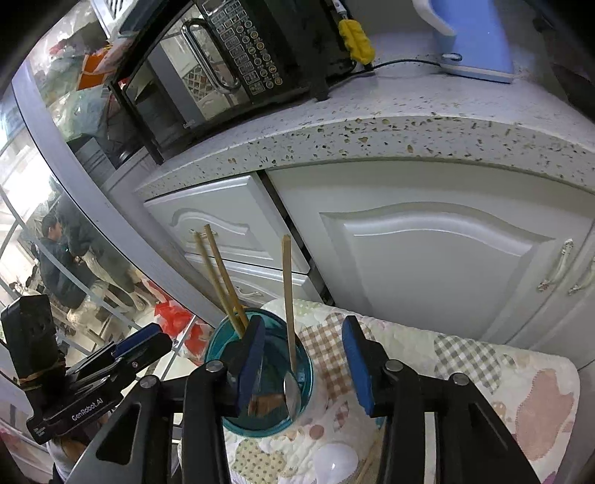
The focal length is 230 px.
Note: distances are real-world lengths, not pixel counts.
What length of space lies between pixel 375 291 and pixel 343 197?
0.211m

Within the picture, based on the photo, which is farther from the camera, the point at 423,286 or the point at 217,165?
the point at 423,286

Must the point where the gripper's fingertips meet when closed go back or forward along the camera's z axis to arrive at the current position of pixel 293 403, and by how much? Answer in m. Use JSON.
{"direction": "forward", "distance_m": 0.026}

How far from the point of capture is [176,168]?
329 millimetres

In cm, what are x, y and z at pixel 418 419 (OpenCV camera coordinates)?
(3.6, 4.7, 5.1)

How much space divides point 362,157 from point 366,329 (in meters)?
0.224

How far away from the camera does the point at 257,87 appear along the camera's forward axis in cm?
25.8

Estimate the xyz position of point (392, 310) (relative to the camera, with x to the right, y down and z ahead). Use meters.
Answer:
(0.187, 0.093, 0.430)

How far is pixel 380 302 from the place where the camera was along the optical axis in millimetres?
427

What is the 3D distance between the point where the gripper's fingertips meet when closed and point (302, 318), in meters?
0.233

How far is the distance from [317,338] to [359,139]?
10.50 inches

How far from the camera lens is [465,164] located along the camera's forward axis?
0.153 m

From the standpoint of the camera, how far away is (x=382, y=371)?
0.076 m

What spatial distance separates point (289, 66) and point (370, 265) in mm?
323

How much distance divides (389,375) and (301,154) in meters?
0.210

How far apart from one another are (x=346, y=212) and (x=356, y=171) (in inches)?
2.75

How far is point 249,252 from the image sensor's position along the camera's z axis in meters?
0.458

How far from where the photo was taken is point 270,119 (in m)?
0.271

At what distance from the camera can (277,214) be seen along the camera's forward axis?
0.333 metres

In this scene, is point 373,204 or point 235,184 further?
point 235,184

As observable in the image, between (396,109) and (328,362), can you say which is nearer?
(396,109)

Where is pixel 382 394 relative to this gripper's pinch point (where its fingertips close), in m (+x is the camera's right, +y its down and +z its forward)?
(0.028, 0.009, -0.062)

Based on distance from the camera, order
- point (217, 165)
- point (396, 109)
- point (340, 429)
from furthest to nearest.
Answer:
point (217, 165), point (340, 429), point (396, 109)

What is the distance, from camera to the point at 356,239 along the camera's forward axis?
32.1cm

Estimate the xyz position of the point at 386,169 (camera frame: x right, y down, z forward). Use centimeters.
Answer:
(8.6, -9.5, 20.5)

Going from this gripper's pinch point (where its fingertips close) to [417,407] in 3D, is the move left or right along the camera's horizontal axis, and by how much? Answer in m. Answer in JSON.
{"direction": "right", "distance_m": 0.036}

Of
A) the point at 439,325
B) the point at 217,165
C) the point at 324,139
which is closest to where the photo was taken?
the point at 324,139
